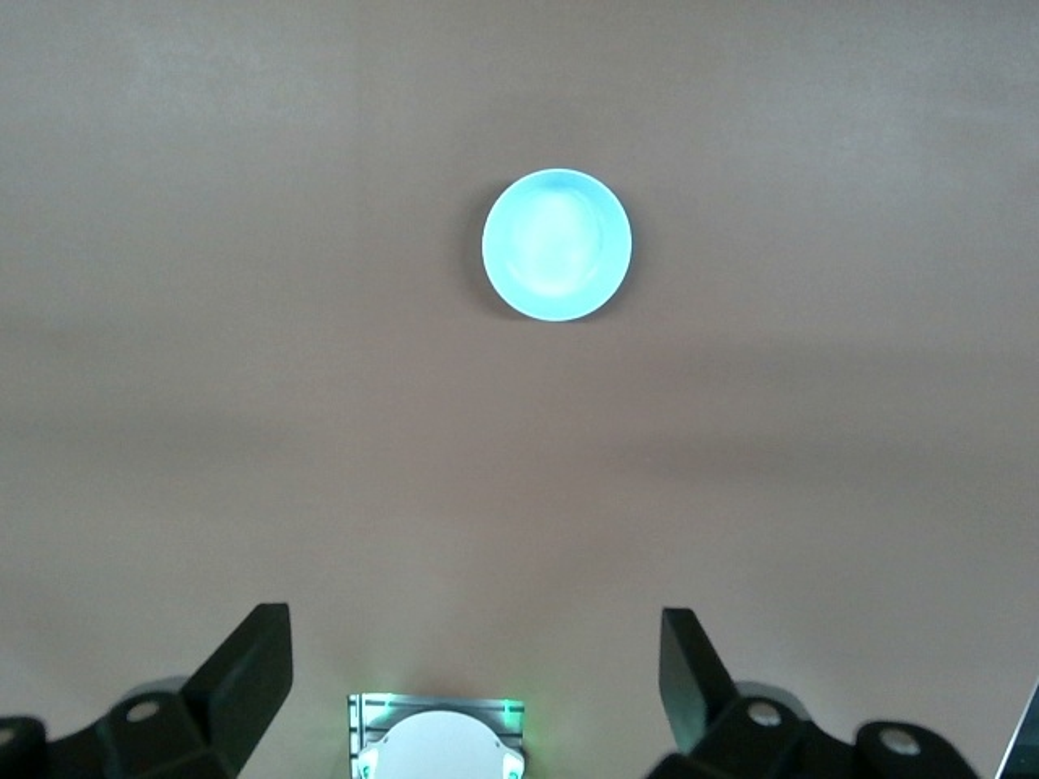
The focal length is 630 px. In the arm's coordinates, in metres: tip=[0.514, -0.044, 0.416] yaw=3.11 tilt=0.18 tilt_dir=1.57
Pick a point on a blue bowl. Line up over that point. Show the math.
Blue bowl: at (557, 231)
Where the gripper would land: (504, 324)
Gap right in the picture ~ 0.047 m
Gap up in the picture ~ 0.082 m
Picture right, in the arm's axes = (cos(yaw), sin(yaw)) = (cos(3.11), sin(3.11)) = (-1.000, 0.032)
Picture up, in the arm's axes = (-sin(yaw), cos(yaw)) = (-0.032, -1.000)
Move = gap right * picture right + gap up * picture up = 0.047 * (-1.000, 0.032) + 0.082 * (-0.032, -1.000) = (-0.050, -0.080) m
Goal = tip + move = (0.514, -0.044) + (-0.050, -0.080) = (0.464, -0.124) m
Distance to move = sqrt((-0.050)**2 + (-0.080)**2) = 0.094 m
Lined up to begin with (within 0.02 m)? 0.094 >= 0.02, so no
